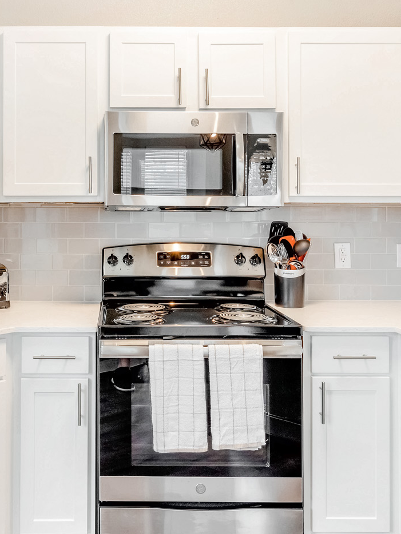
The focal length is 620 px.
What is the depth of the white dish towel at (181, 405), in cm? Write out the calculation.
Edges: (175, 344), (180, 452)
True size ≈ 39.2 cm
Apparent size = √((180 − 175)² + (452 − 344)²) = 108 px
Depth = focal length × true size / apparent size = 620 × 39.2 / 108 = 225.0 cm
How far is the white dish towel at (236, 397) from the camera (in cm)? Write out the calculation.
Edges: (235, 344), (238, 450)
True size ≈ 38.6 cm
Apparent size = √((238 − 235)² + (450 − 344)²) = 106 px
Depth = focal length × true size / apparent size = 620 × 38.6 / 106 = 225.8 cm
